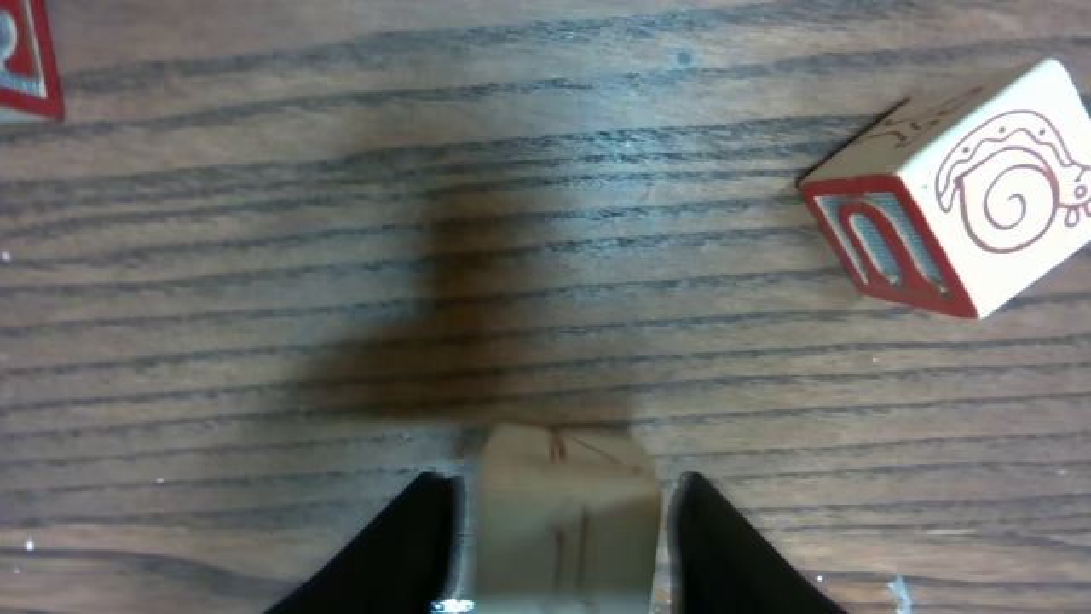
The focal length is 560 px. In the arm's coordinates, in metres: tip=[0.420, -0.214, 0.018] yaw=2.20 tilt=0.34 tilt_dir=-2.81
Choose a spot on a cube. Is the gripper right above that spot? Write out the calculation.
Cube: pixel (948, 198)
Spot straight below the gripper: (542, 504)
Gap right in the picture ≈ 0.062 m
Gap up in the picture ≈ 0.053 m
Picture right, in the arm's axes = (cos(yaw), sin(yaw)) = (cos(2.20), sin(2.20)) = (-0.589, 0.808)
Picture up, in the arm's axes = (-sin(yaw), cos(yaw)) = (-0.808, -0.589)
Move = gap right · picture right + gap up · picture up = 0.062 · (-0.589, 0.808) + 0.053 · (-0.808, -0.589) = (-0.079, 0.019) m
Goal = tip + move = (0.420, -0.214) + (-0.079, 0.019) = (0.341, -0.195) m
Distance to move = √((-0.079)² + 0.019²) = 0.081 m
Lined up (within 0.02 m)? 0.081 ≥ 0.02, so no
